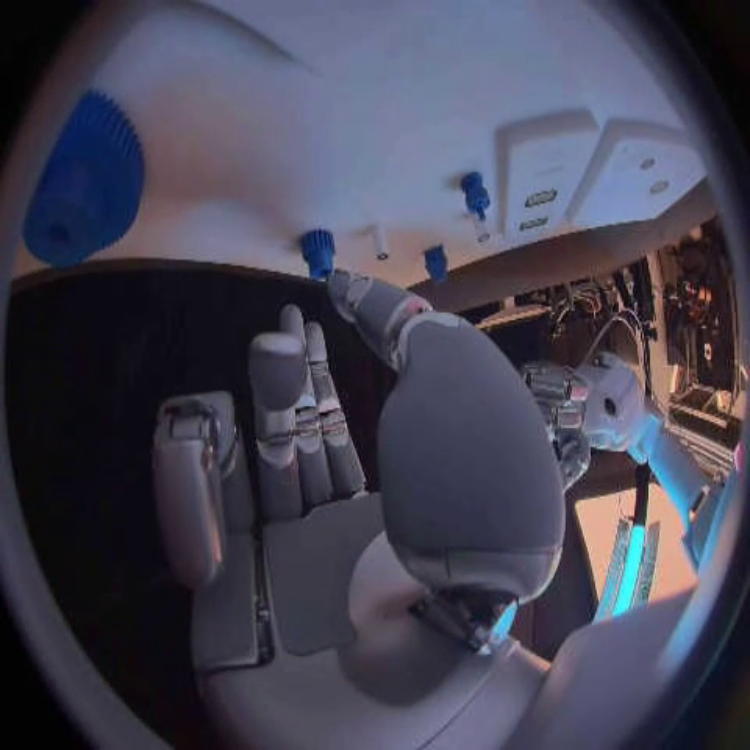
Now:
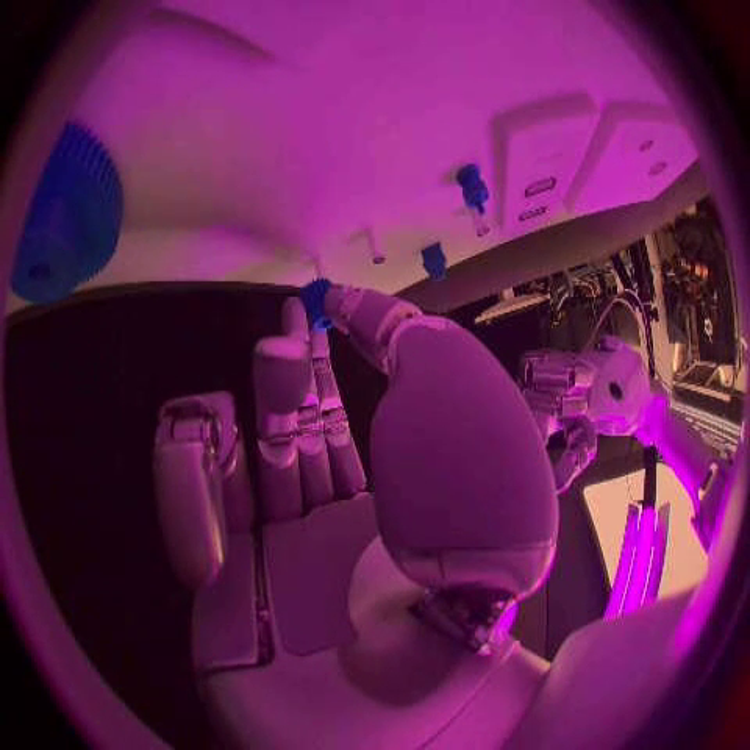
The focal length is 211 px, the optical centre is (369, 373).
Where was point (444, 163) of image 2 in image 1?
[448, 170]
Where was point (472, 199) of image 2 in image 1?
[474, 205]
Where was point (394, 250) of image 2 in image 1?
[397, 249]
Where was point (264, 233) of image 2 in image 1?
[273, 221]
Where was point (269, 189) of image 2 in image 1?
[280, 180]
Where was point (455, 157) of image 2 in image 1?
[459, 164]
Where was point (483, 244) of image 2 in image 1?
[484, 251]
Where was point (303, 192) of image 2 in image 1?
[312, 186]
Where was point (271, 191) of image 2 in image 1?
[282, 182]
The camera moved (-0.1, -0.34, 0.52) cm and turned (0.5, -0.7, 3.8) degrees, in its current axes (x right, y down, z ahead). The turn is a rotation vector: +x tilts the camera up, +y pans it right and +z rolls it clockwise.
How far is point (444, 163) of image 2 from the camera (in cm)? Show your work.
Match in image 1: (448, 170)
Lens distortion: too large to triangulate
Estimated depth ≈ 8.4 cm
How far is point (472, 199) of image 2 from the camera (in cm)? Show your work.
Match in image 1: (474, 205)
Lens distortion: too large to triangulate
Estimated depth ≈ 9.5 cm
